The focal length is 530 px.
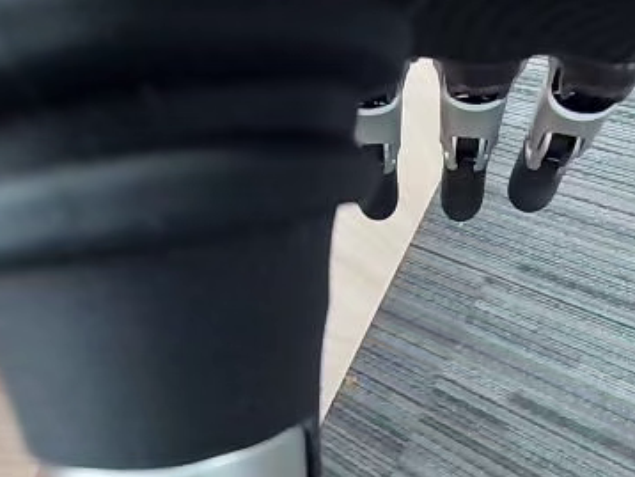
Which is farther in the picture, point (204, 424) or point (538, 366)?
point (538, 366)

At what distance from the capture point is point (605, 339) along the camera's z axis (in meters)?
0.543

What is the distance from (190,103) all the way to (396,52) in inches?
0.94

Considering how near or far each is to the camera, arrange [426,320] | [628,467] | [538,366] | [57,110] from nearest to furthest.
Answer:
1. [57,110]
2. [628,467]
3. [538,366]
4. [426,320]

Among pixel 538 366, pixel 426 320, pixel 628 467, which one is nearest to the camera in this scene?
pixel 628 467

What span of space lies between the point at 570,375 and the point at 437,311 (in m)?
0.178

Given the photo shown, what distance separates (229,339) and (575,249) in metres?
0.622

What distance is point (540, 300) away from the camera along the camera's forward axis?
595 millimetres

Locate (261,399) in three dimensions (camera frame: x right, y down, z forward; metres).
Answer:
(-0.006, 0.018, 0.058)

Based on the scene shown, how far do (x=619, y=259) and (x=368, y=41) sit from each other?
2.000 ft

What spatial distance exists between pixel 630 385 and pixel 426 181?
0.352 m

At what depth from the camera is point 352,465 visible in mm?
639

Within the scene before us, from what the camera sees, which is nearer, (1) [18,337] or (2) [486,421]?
(1) [18,337]

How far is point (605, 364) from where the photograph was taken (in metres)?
0.534

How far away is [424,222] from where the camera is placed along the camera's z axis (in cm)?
71.1

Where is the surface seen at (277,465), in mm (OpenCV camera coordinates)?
(-5, 27, 60)

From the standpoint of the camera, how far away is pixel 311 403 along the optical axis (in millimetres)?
66

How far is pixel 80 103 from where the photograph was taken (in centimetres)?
4.8

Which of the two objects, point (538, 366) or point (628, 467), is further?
point (538, 366)

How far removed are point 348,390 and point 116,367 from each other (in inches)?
25.79

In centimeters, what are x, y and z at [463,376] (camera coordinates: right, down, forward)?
(17.5, 16.5, 60.9)

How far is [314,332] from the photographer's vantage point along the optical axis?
0.066 metres

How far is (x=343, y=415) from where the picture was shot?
0.671m
